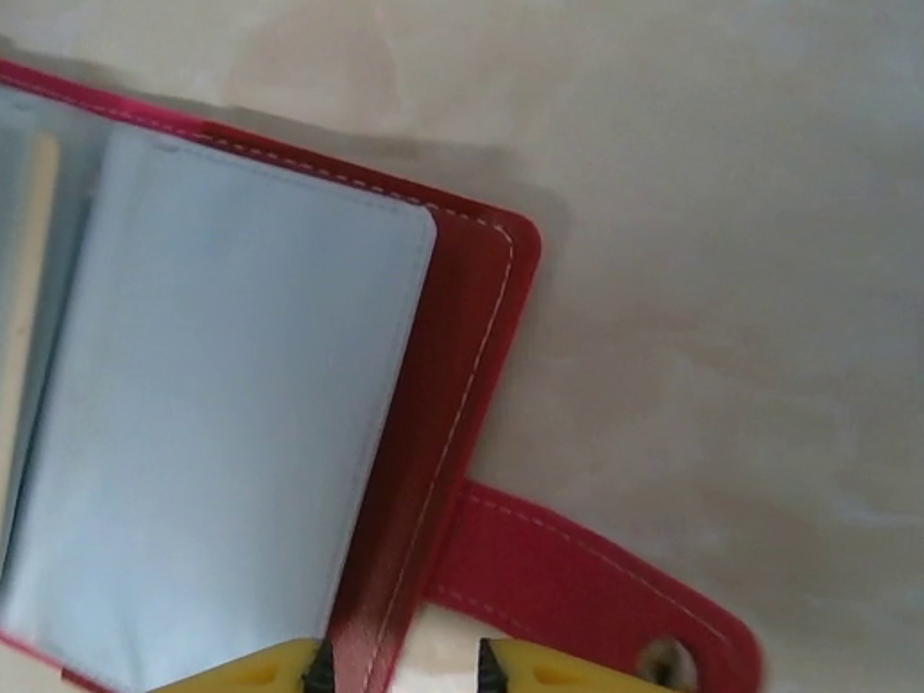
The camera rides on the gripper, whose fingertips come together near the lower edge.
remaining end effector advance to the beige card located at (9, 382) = 4.1 centimetres
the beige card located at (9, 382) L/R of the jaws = Left
